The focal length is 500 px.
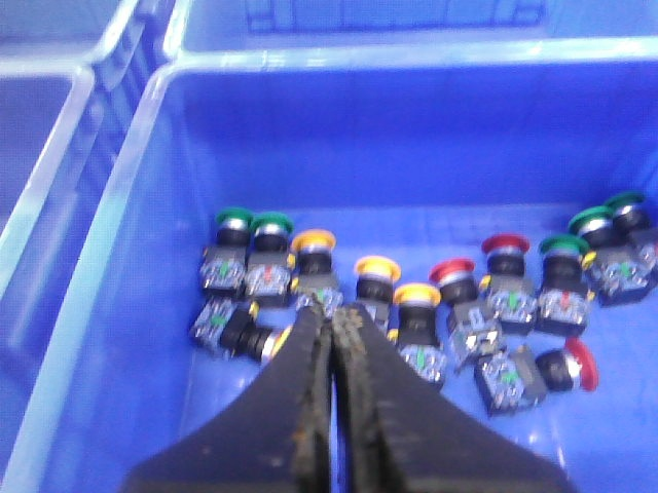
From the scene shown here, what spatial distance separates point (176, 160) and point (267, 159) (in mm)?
83

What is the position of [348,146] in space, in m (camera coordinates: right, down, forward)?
(0.015, -0.064, 0.416)

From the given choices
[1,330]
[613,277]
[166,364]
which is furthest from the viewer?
[613,277]

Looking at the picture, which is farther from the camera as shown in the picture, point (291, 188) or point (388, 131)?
point (291, 188)

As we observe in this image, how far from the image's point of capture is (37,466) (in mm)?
203

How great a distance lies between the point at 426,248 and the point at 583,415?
0.571 ft

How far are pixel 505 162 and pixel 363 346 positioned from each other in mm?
379

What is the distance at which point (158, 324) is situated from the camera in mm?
329

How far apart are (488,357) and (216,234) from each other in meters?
0.244

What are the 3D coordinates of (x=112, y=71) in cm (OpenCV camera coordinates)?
(-17.4, -12.2, 40.7)

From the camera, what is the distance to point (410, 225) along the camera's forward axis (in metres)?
0.469

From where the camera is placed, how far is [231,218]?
43.8cm

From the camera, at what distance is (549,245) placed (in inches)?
16.77

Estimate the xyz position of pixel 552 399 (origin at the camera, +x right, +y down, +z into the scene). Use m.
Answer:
(0.162, 0.128, 0.370)

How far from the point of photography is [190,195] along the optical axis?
401 mm

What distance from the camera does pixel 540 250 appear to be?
0.432 meters

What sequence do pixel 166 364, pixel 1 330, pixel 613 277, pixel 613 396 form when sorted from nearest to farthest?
pixel 1 330
pixel 166 364
pixel 613 396
pixel 613 277

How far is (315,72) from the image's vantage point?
365 mm

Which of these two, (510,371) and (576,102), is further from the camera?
(576,102)

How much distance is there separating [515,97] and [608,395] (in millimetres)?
231

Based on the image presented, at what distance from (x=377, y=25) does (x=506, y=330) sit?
0.454m

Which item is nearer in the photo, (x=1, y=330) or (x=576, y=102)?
(x=1, y=330)

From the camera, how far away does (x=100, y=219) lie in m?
0.278
